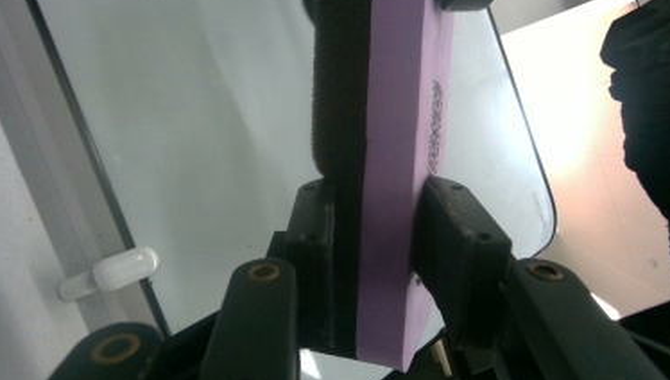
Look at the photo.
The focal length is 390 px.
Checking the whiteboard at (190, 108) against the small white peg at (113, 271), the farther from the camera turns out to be the whiteboard.
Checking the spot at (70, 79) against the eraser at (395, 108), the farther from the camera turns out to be the spot at (70, 79).
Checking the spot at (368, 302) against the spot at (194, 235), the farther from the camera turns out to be the spot at (194, 235).
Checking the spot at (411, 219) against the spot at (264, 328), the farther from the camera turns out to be the spot at (411, 219).
